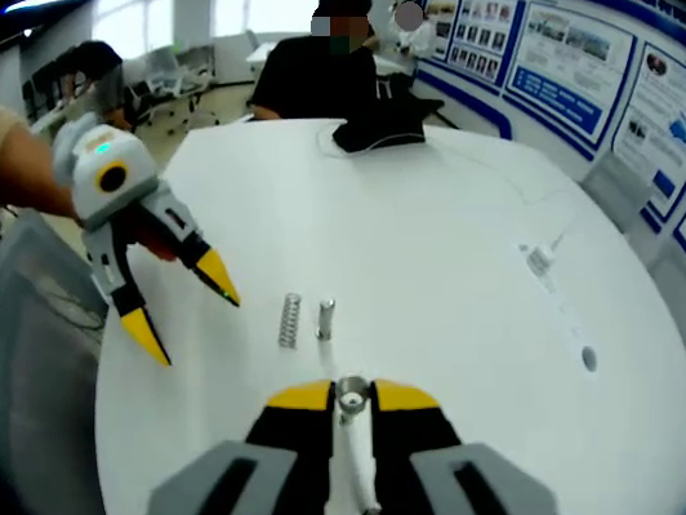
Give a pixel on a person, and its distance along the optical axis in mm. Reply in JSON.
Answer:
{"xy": [324, 62], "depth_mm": 833}

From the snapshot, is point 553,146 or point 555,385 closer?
point 555,385

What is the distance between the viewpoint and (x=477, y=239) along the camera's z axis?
37.3 cm

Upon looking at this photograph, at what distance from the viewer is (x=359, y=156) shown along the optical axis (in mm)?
500

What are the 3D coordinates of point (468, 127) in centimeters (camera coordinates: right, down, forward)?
(145.2, -151.8, 265.6)

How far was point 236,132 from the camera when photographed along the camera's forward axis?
0.54 m

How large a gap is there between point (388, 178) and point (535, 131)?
227.7 cm

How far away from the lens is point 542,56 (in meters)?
1.36

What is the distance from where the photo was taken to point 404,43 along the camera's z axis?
1.69 meters

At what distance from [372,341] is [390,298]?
0.183 feet

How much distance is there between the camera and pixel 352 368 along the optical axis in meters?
0.23

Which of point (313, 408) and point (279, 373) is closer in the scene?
point (313, 408)

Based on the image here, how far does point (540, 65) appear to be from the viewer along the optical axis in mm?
1415

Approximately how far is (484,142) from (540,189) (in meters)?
0.24

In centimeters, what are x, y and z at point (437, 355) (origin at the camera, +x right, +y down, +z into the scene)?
(9.4, 9.8, 24.7)

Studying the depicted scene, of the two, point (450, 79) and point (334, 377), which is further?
point (450, 79)

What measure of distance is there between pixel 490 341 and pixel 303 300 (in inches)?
8.29

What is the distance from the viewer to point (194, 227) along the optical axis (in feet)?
0.66
